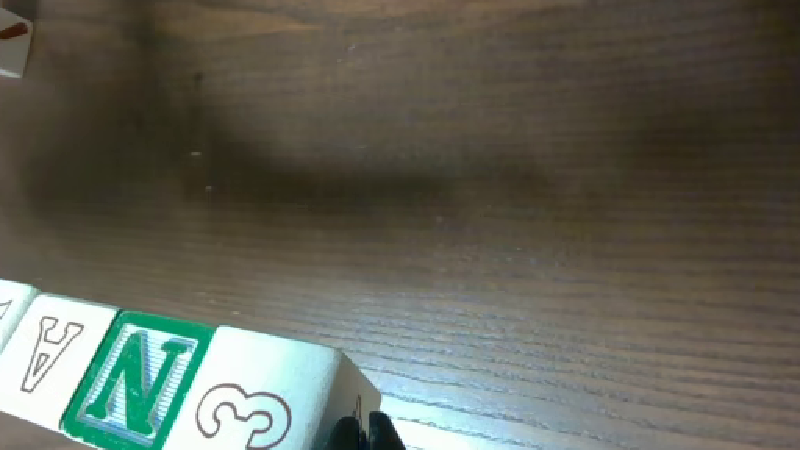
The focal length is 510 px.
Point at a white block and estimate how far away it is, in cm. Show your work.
Pixel: (30, 388)
Endpoints: (17, 415), (74, 300)
Size in pixels = sqrt((74 - 17)**2 + (415 - 300)**2) = 128 px
True size ~ 2.6 cm
Distance = focal length * true size / size in pixels = 510 * 2.6 / 128 = 10.4 cm
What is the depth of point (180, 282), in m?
0.236
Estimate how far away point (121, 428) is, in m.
0.096
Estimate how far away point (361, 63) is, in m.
0.205
